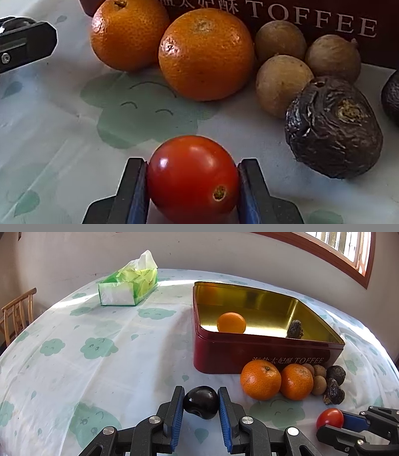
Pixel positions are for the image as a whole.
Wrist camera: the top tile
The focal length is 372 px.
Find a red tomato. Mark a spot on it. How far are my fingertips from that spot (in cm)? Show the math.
Where the fingertips would meet: pixel (194, 177), depth: about 12.9 cm
Red tomato: pixel (193, 181), depth: about 10.1 cm
Forward = object depth - fingertip depth = 10.1 - 12.9 = -2.8 cm
Right of the fingertips: about 0.0 cm
Down from the fingertips: about -0.7 cm
Straight-line distance = sqrt(forward^2 + right^2 + down^2) = sqrt((-2.8)^2 + 0.0^2 + (-0.7)^2) = 2.9 cm
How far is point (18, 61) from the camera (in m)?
0.168
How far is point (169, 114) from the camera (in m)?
0.161
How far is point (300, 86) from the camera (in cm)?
13.3
